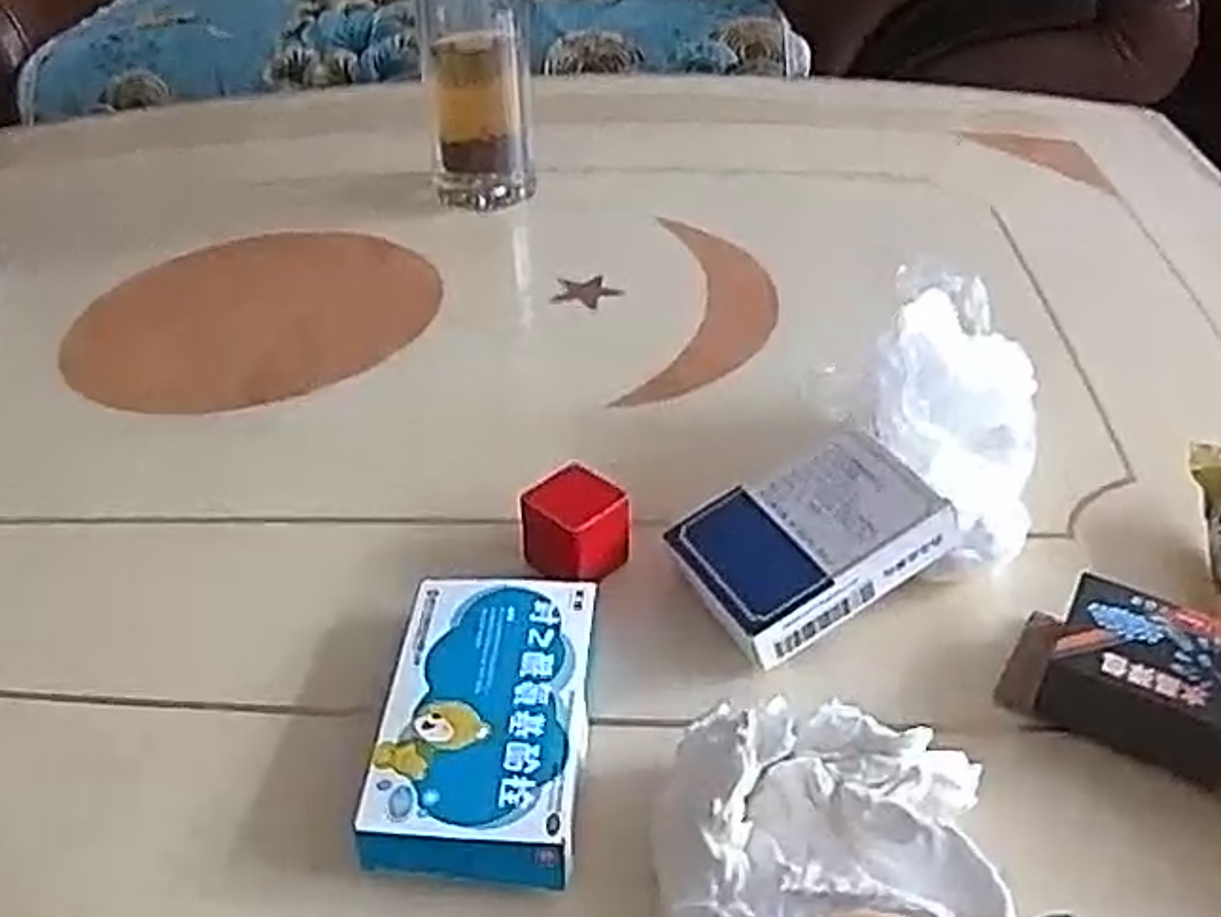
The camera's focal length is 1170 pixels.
Question: Once the picture is rotated 180 degrees, which would have the smaller top-origin y pixel value, the crumpled white tissue or the small red cube seen at (577, 519)?
Answer: The crumpled white tissue

Question: If the crumpled white tissue were moved to the other side of the small red cube seen at (577, 519), which way would it travel in the picture, right or left?
Answer: Left

Question: Turning the image 90 degrees counterclockwise, in which half would the crumpled white tissue land, bottom or top?
Answer: Top

